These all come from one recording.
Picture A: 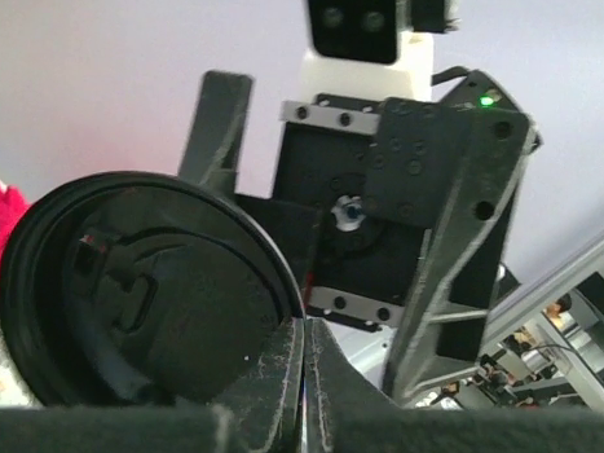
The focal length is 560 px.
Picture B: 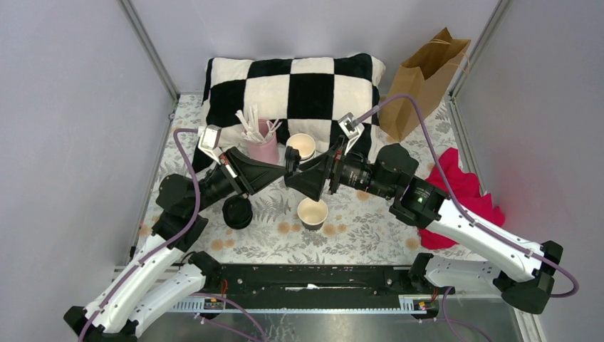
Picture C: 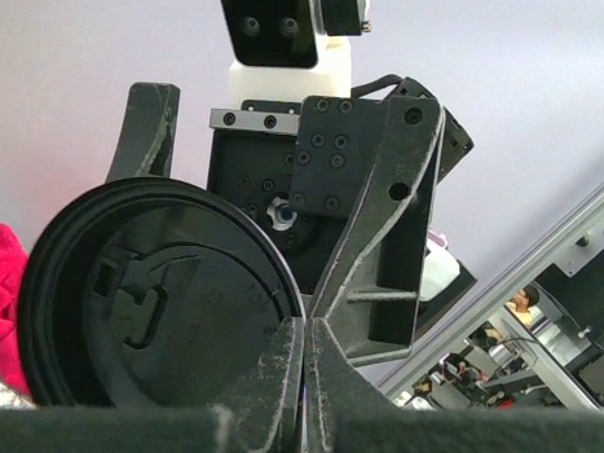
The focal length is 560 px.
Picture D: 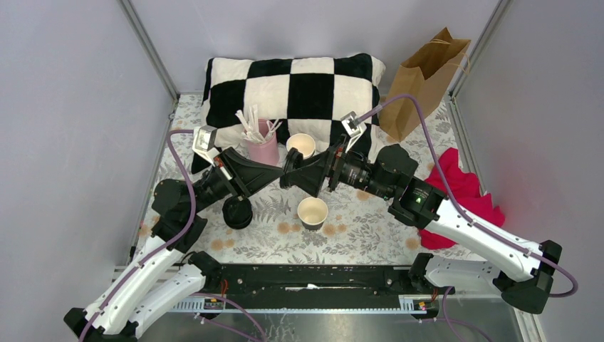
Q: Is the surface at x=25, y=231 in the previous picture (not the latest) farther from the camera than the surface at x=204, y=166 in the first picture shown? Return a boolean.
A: True
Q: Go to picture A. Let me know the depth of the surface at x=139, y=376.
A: About 178 millimeters.
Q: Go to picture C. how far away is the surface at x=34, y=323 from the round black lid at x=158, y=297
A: About 39 millimeters.
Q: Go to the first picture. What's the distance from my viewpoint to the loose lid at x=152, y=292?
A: About 171 millimeters.
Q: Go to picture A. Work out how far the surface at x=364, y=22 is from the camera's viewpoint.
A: About 240 millimeters.
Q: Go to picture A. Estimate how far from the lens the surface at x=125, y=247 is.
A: About 167 millimeters.
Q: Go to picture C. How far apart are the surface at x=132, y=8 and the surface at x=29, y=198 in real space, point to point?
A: About 319 millimeters.
